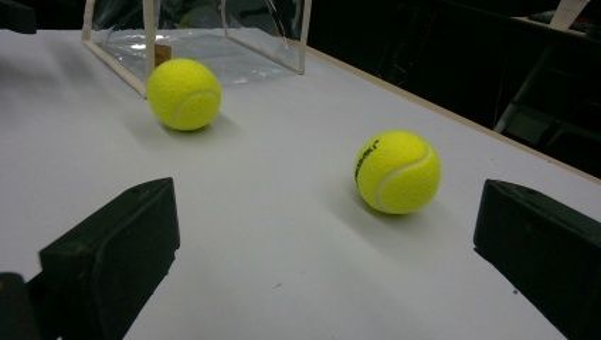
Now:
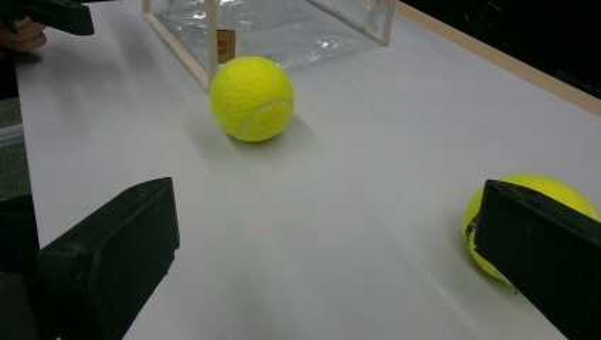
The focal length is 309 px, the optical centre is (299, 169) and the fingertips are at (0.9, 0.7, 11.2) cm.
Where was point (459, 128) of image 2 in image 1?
[358, 127]
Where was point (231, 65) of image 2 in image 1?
[166, 64]
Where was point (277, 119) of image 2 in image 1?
[205, 107]
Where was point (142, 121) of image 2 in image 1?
[80, 117]
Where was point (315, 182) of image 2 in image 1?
[239, 158]
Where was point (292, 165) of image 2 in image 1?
[220, 147]
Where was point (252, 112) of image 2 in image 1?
[184, 98]
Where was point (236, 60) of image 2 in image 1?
[170, 61]
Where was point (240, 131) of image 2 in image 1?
[173, 115]
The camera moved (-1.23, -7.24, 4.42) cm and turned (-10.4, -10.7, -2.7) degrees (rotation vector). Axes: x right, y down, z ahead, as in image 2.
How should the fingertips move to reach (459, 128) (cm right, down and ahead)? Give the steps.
Match in image 1: (358, 127)
Lens distortion: small
Corrected for the turn = (358, 127) rotated by (10.4, 10.7, 2.7) degrees = (429, 68)
Disparity in y = 68 - 128 = -60 px
Pixels from centre = 68 - 169 = -101 px
Depth = (focal length * move down - pixels from centre * move ahead) / disparity = (309 * (-7.24) - (-101) * 4.42) / (-60) = (-2237.16 - (-446.42)) / (-60) = -1790.74 / (-60) = 29.8 cm
Right of the camera = (x - centre x) * depth / focal length = (459 - 299) * 29.8 / 309 = 15.4 cm
Down from the camera = (y - centre y) * depth / focal length = (128 - 169) * 29.8 / 309 = -4.0 cm
From the fingertips = (right, down, depth) - fingertips = (15.4, -4.0, 29.8) - (0.9, 0.7, 11.2) = (14.5, -4.7, 18.6) cm
Would closing now pinch that exact spot? no
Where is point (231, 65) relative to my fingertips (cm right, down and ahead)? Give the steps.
Match in image 1: (166, 64)
Lens distortion: small
Corrected for the turn = (166, 64) rotated by (10.4, 10.7, 2.7) degrees = (229, 0)
Disparity in y = 0 - 65 = -65 px
Pixels from centre = 0 - 169 = -169 px
Depth = (focal length * move down - pixels from centre * move ahead) / disparity = (309 * (-7.24) - (-169) * 4.42) / (-65) = (-2237.16 - (-746.98)) / (-65) = -1490.18 / (-65) = 22.9 cm
Right of the camera = (x - centre x) * depth / focal length = (231 - 299) * 22.9 / 309 = -5.0 cm
Down from the camera = (y - centre y) * depth / focal length = (65 - 169) * 22.9 / 309 = -7.7 cm
From the fingertips = (right, down, depth) - fingertips = (-5.0, -7.7, 22.9) - (0.9, 0.7, 11.2) = (-5.9, -8.4, 11.7) cm
Would closing now pinch that exact spot? no
